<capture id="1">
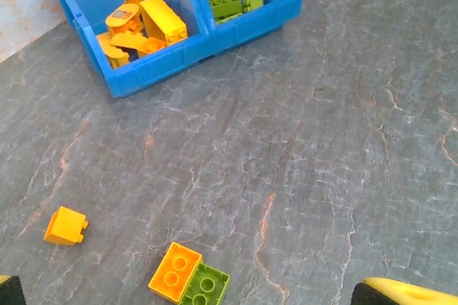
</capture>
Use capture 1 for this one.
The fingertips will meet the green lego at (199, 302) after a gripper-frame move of 1.1 cm to the right, 16.7 cm down and 14.8 cm forward.
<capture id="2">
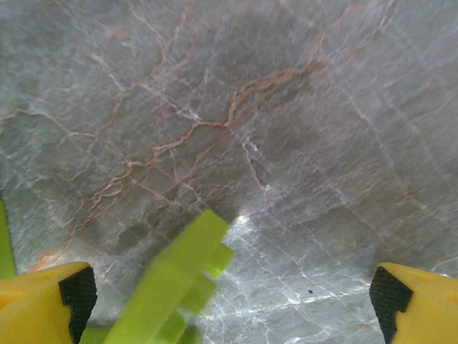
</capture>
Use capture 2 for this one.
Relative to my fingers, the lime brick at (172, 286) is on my left.
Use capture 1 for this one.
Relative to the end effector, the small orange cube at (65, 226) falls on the left.
